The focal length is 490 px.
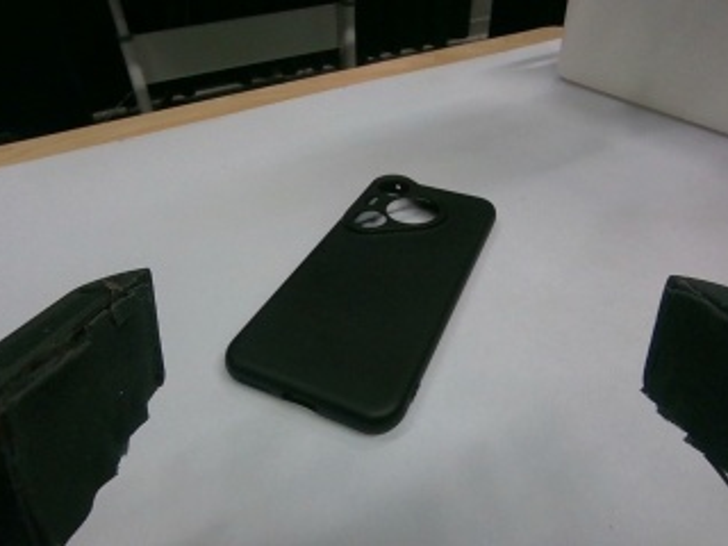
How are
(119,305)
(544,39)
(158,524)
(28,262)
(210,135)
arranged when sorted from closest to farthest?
(119,305) < (158,524) < (28,262) < (210,135) < (544,39)

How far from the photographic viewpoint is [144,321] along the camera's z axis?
0.274 ft

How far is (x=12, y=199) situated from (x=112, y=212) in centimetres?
7.4

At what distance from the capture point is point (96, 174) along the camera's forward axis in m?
0.33

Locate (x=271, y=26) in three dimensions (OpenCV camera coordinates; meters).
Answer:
(-0.309, -0.828, 1.639)

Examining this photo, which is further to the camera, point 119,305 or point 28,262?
point 28,262

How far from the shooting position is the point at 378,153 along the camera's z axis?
350 millimetres

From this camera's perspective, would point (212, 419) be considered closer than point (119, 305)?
No

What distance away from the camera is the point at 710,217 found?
0.936 ft

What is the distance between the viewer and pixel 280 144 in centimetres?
36.3

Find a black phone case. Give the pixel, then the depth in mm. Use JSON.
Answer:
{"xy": [365, 308], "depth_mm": 215}

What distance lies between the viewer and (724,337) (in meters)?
0.07

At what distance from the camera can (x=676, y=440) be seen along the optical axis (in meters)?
0.18

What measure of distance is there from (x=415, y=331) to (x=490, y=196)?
0.438ft

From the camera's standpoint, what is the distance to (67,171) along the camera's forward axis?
1.100ft

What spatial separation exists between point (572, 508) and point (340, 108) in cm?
34.6

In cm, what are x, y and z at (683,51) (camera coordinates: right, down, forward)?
(23.3, -16.2, 36.0)

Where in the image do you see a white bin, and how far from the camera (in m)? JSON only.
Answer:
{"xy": [717, 80], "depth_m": 0.350}

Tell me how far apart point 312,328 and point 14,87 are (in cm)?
176.7
